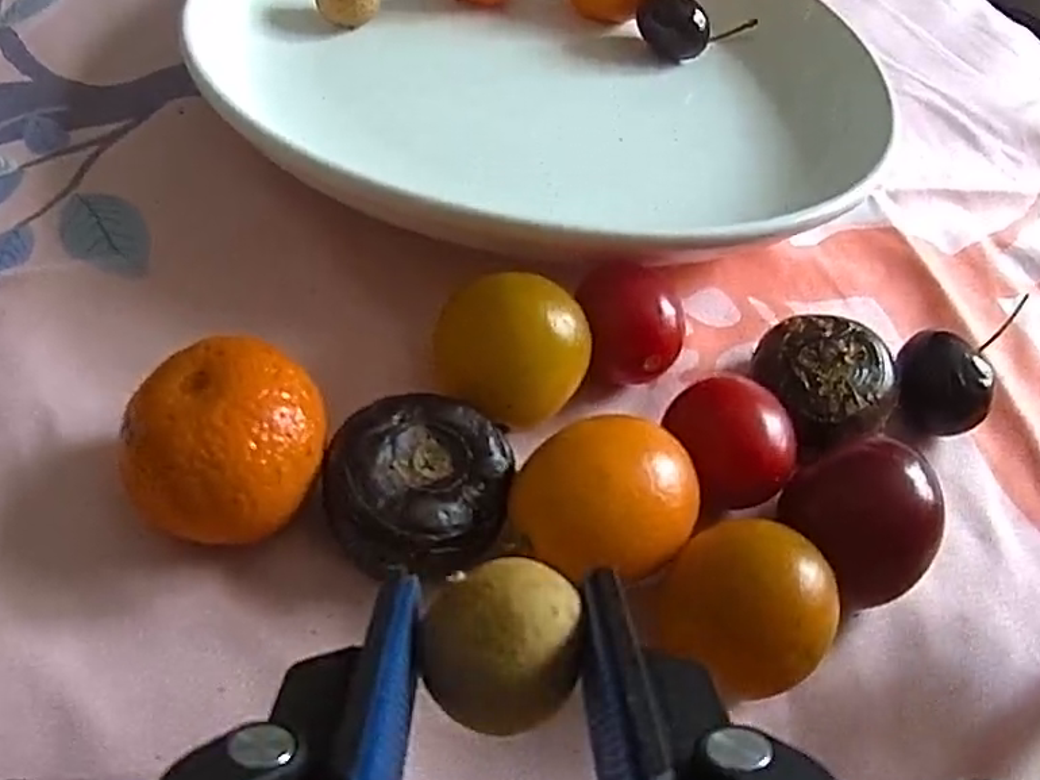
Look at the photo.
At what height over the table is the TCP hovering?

3.7 centimeters

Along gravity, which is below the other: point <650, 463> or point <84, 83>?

point <84, 83>

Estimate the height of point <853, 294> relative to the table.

0.0 centimeters

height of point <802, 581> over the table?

2.9 centimeters

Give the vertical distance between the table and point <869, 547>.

2.3 centimeters

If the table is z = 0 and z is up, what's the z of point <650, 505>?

2.6 centimeters

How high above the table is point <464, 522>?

1.6 centimeters

